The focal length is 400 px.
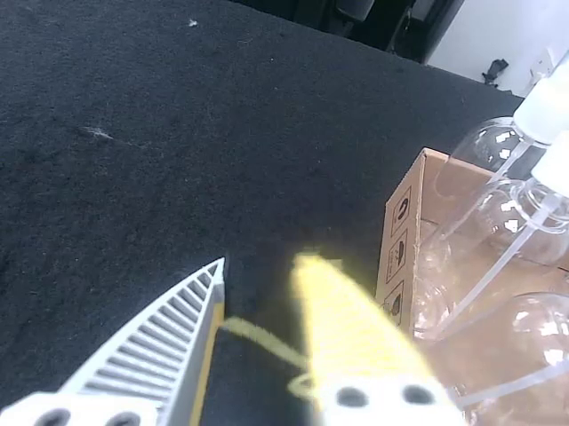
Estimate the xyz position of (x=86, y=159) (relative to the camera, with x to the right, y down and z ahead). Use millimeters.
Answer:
(-107, -27, 233)

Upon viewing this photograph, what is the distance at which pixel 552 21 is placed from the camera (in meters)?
1.231

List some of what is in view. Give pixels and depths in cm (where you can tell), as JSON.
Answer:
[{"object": "box wall", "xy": [400, 226], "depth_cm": 22.0}, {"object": "bottles", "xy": [507, 209]}]

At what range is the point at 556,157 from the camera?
0.139 meters

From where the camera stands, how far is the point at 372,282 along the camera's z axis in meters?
0.227

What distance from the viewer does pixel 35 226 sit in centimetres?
20.2

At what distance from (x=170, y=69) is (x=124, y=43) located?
0.043 meters

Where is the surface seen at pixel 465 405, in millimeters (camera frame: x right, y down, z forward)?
(93, 96, 196)

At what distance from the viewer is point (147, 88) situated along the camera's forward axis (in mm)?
280

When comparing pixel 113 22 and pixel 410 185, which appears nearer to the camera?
pixel 410 185

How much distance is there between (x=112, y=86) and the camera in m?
0.273

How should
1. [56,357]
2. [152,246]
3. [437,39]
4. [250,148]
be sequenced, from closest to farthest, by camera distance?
[56,357], [152,246], [250,148], [437,39]

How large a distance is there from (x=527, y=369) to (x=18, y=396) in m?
0.240

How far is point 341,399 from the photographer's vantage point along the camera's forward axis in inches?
2.95

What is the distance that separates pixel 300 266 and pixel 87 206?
119mm

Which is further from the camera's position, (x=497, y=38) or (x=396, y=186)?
(x=497, y=38)

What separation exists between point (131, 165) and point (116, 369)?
173mm

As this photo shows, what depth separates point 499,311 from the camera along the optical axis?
230 millimetres
